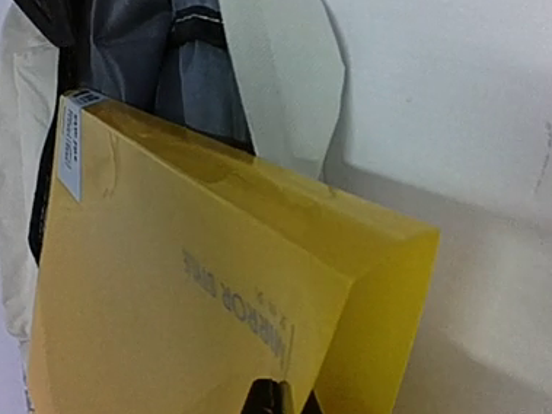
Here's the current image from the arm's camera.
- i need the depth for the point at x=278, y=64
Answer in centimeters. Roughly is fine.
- 15 cm
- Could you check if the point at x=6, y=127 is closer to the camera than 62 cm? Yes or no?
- yes
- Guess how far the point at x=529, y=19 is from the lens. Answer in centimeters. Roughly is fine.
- 11 cm
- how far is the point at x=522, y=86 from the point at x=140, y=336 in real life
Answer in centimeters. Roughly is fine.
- 14 cm
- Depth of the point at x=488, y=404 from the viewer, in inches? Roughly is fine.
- 4 in
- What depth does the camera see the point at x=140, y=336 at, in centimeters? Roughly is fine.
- 16 cm
